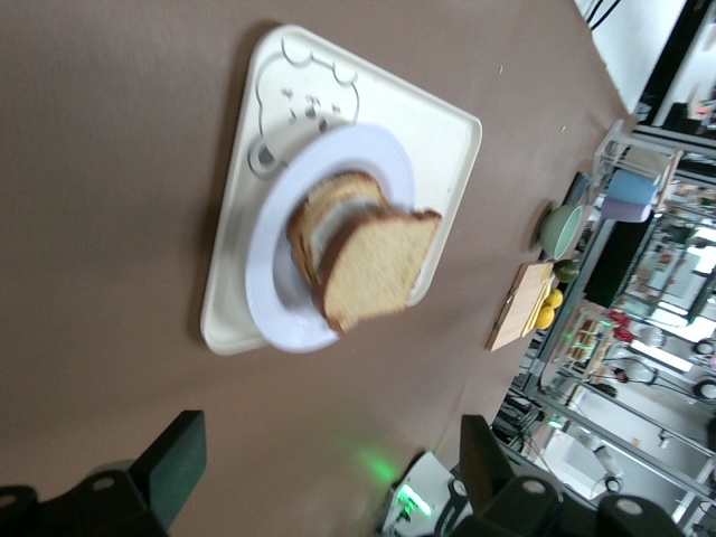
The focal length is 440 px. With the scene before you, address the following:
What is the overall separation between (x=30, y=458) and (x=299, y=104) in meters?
0.319

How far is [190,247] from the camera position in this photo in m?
0.324

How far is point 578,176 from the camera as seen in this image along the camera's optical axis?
1077 millimetres

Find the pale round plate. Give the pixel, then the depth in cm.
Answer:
[269, 290], 37.2 cm

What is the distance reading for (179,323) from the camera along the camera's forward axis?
1.129 ft

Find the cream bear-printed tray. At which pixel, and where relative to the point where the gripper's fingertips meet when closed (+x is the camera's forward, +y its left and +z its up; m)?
(448,124), offset (0.354, -0.114, 0.240)

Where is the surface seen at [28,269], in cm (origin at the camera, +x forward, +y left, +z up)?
(24.7, 19.1, 0.3)

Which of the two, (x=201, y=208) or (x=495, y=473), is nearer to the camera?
(x=495, y=473)

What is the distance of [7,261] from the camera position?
23.8 cm

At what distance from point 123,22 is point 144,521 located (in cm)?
25.2

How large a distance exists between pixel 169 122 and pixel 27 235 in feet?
0.342

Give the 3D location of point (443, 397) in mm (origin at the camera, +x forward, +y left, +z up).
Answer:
(983, -186, -282)

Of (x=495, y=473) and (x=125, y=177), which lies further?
(x=125, y=177)

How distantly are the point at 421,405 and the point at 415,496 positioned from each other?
0.824ft

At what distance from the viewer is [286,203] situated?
35.0cm

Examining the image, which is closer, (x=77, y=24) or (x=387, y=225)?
(x=77, y=24)

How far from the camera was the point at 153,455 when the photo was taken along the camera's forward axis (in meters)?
0.120

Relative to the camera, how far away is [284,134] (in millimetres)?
345

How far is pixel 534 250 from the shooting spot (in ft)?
3.466
